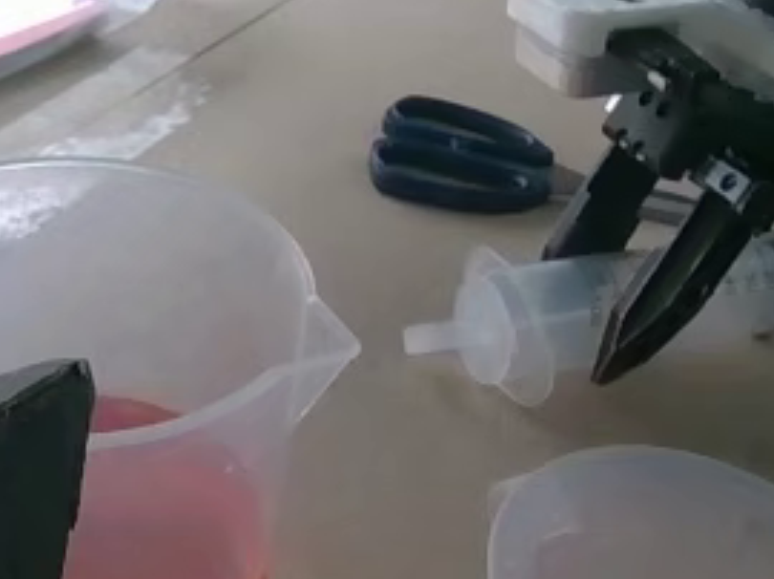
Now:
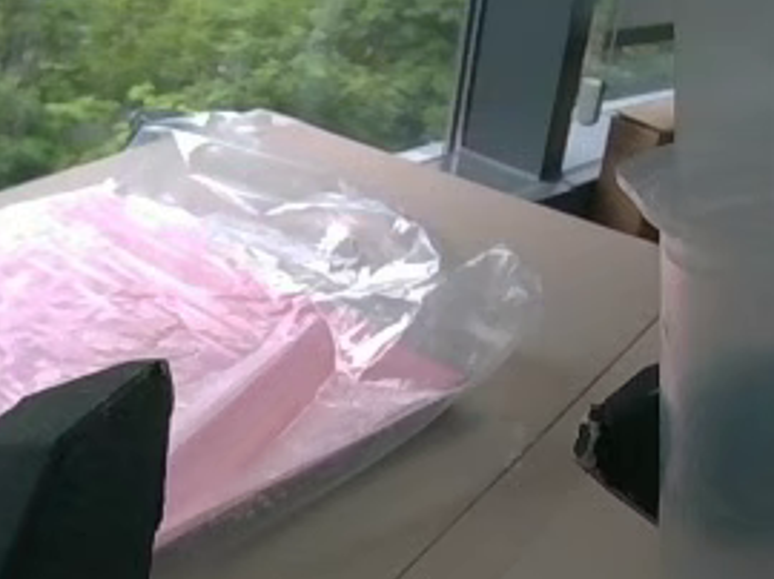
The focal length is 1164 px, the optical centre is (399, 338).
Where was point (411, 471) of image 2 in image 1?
[50, 100]
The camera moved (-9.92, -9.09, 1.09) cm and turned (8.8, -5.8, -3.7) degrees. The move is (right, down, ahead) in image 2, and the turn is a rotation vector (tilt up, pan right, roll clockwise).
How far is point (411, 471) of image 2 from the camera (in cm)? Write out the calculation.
Match in image 1: (50, 100)
Lens distortion: small
Without the rotation = (50, 100) rotated by (-8.8, 5.8, 3.7) degrees = (190, 268)
Parallax in x = 190 − 411 = -221 px
Pixels from centre = 190 − 399 = -209 px
Depth = (focal length × move right − pixels from centre × move ahead) ÷ parallax = (1164 × (-9.92) − (-209) × 1.09) ÷ (-221) = (-11546.88 − (-227.81)) ÷ (-221) = -11319.07 ÷ (-221) = 51.2 cm
